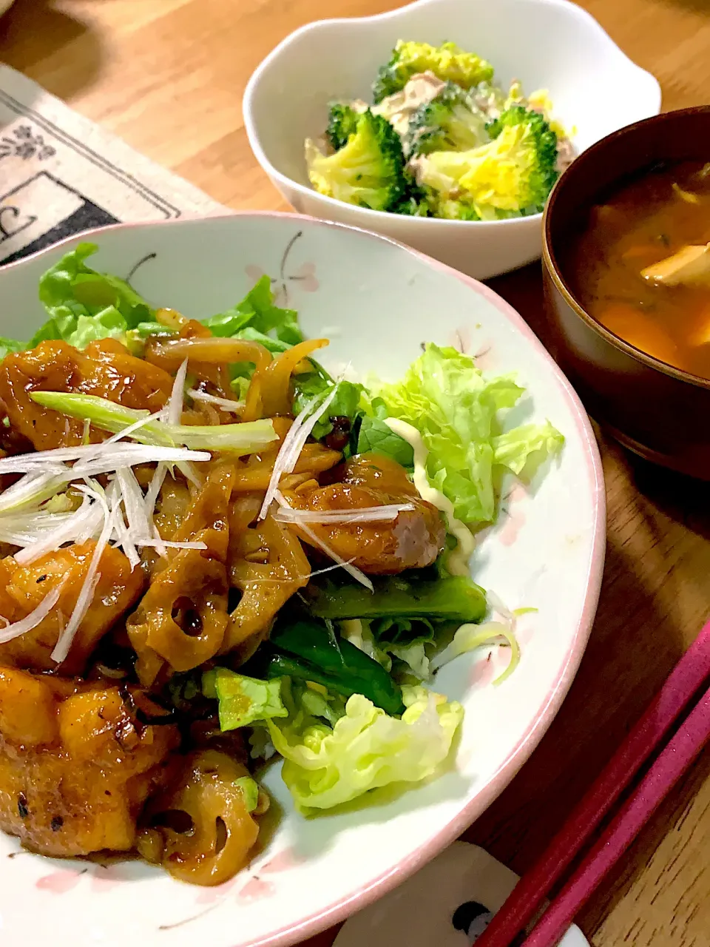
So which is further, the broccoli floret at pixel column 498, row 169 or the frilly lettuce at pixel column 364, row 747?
the broccoli floret

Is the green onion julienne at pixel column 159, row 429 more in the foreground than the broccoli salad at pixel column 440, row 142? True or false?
true

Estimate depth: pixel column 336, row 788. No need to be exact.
27 centimetres

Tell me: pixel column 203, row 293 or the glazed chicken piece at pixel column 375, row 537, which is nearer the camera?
the glazed chicken piece at pixel column 375, row 537

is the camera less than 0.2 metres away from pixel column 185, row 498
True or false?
false

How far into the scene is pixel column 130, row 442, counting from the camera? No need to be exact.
30 centimetres

